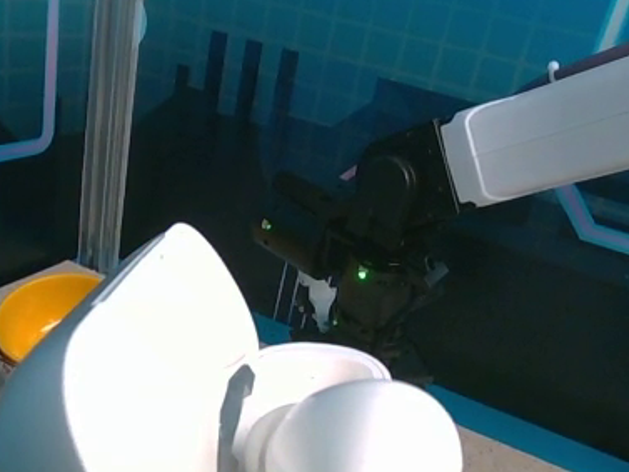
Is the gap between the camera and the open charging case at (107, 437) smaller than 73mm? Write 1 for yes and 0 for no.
1
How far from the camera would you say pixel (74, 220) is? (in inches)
31.6in.
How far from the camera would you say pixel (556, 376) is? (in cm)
66.1cm.
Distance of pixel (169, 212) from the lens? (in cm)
79.9cm.
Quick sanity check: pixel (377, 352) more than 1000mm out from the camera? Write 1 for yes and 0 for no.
0
